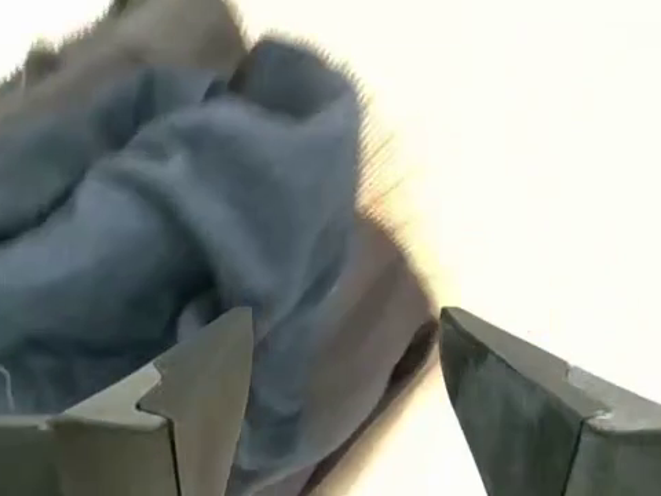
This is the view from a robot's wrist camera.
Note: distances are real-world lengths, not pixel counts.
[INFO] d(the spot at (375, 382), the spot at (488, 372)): 18 centimetres
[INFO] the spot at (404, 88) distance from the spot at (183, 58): 11 centimetres
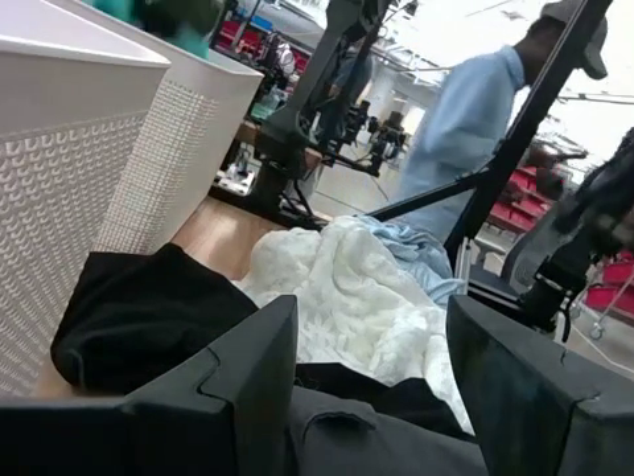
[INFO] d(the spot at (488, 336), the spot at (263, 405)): 4 centimetres
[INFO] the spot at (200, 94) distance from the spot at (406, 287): 30 centimetres
